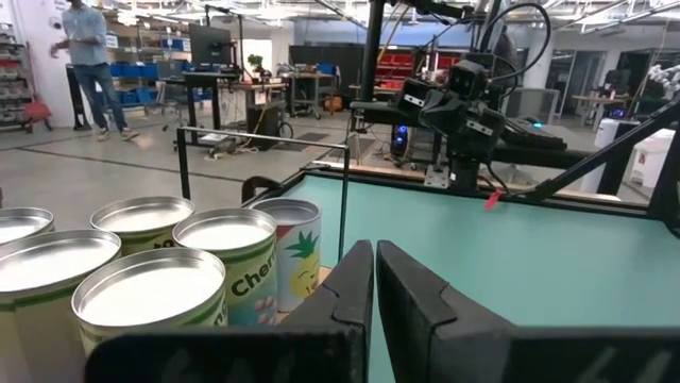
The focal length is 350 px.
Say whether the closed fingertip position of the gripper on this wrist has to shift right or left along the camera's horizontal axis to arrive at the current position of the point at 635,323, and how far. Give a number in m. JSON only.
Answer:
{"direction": "right", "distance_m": 0.309}

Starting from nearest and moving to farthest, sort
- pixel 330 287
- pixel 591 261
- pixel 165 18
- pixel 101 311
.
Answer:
1. pixel 330 287
2. pixel 101 311
3. pixel 591 261
4. pixel 165 18

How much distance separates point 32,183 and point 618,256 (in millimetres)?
4139

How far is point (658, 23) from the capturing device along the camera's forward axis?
4.257 metres

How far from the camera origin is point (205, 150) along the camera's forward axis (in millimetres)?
4480

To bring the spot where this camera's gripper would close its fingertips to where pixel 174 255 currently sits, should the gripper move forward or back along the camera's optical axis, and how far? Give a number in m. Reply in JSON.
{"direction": "forward", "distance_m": 0.088}

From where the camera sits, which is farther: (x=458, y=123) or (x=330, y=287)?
(x=458, y=123)

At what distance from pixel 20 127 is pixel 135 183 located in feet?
10.187

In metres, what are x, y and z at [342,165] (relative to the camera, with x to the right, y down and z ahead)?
(-0.001, -0.077, 0.902)

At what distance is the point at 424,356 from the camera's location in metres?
0.062

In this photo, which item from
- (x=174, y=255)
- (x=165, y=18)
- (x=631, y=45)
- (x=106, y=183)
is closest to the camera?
(x=174, y=255)

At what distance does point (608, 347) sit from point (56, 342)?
0.226 metres

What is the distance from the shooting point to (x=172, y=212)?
0.892 ft

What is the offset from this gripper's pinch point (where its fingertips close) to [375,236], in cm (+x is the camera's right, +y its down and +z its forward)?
(4.1, 4.7, 43.8)

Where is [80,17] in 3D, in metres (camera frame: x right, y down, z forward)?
(-2.979, -2.008, 3.858)

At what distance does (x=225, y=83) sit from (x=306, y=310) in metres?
4.962

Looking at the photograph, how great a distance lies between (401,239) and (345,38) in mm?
5572

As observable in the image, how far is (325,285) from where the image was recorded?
7.4cm

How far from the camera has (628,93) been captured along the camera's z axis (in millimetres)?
4433

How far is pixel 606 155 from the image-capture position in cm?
65.6

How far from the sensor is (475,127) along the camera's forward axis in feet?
1.802

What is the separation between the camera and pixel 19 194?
9.341 ft

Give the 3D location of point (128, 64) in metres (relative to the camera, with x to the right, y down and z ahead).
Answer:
(-3.015, -1.829, 4.777)

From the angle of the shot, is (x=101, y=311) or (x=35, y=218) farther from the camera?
(x=35, y=218)

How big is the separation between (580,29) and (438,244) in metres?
5.365

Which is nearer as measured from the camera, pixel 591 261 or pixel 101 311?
pixel 101 311

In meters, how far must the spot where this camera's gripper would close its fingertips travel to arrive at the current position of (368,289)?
0.037
